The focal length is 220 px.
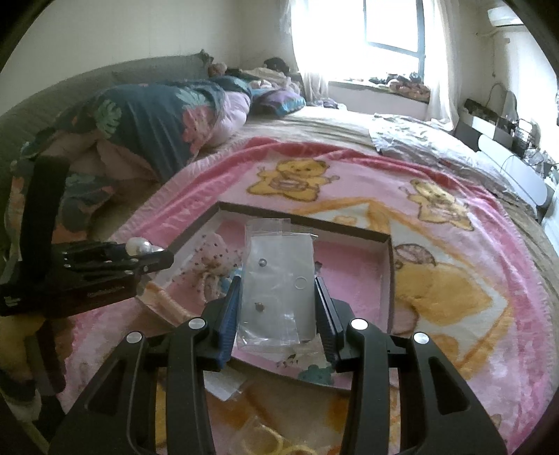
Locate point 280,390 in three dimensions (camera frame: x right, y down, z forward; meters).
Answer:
(0.003, 0.160, 0.170)

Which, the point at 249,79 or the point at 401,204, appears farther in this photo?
the point at 249,79

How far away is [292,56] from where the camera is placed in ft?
6.555

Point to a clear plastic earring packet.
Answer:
[278,284]

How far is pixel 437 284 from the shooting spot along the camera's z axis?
0.253 metres

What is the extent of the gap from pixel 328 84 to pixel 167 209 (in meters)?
2.637

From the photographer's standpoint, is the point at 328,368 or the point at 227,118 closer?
the point at 328,368

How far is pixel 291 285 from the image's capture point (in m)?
0.112

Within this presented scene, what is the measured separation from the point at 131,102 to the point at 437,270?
0.707 metres

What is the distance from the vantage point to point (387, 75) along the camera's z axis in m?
1.927

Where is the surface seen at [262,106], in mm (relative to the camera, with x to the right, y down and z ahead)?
(-86, -715, 1093)

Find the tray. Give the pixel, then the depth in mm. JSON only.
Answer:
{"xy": [390, 259], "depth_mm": 264}

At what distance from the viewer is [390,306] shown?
0.675 ft

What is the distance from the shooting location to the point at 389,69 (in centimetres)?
191.5

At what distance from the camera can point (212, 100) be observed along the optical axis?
1.769 feet

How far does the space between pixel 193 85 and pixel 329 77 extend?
91.97 inches

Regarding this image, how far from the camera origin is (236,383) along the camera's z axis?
0.541ft

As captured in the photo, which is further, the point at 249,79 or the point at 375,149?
the point at 249,79

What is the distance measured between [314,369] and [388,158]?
2.027 feet
